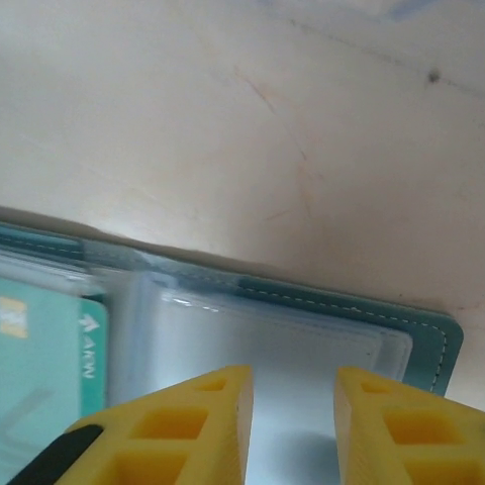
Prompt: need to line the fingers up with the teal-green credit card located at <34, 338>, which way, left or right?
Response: Left

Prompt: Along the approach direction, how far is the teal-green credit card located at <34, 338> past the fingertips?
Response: Around 0.5 in

